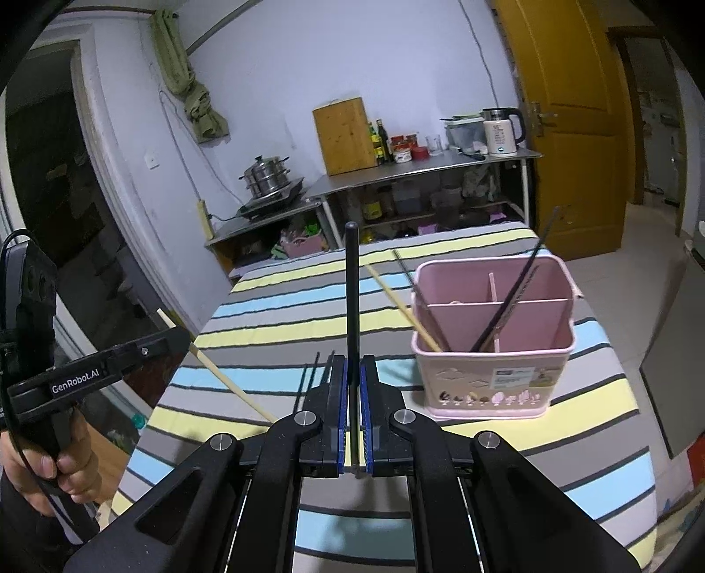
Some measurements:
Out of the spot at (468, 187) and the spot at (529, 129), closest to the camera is the spot at (529, 129).
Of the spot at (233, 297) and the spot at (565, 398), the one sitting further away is the spot at (233, 297).
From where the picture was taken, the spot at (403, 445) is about 2.7 inches away.
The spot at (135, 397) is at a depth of 34.0 inches.
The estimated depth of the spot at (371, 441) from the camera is 2.8 inches.
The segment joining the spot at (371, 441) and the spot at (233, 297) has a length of 26.2 inches.
